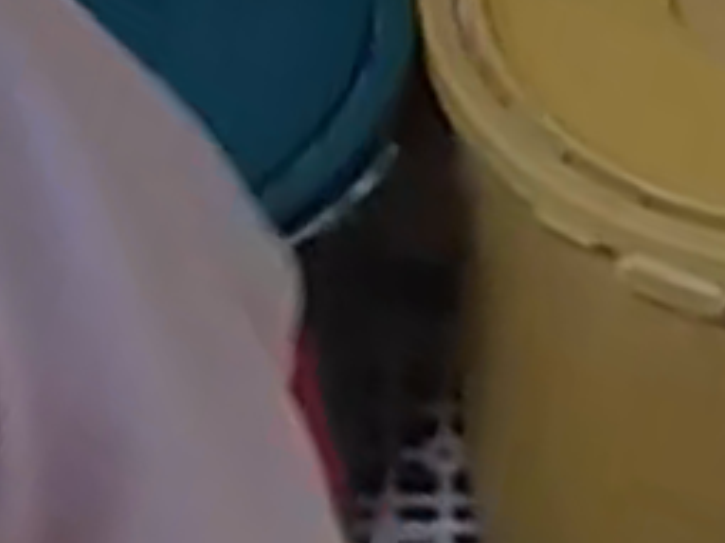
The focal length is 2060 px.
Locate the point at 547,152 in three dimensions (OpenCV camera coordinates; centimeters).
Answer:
(10.1, -6.5, 112.5)

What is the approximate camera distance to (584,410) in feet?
4.535

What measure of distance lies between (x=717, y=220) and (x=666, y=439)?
0.315 m

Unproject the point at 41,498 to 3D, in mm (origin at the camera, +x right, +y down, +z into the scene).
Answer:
(-42, 30, 283)

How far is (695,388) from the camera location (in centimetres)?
132.0

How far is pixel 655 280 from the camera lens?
3.594 ft

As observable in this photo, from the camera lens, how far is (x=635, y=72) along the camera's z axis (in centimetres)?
120.0

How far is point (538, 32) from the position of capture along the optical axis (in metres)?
1.266

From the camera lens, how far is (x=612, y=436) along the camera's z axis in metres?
1.382

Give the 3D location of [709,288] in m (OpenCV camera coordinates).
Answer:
(0.183, 0.010, 1.082)

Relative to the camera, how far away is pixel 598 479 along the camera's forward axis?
1.411 m

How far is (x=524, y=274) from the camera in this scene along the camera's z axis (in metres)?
1.326

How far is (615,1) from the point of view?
1.247m
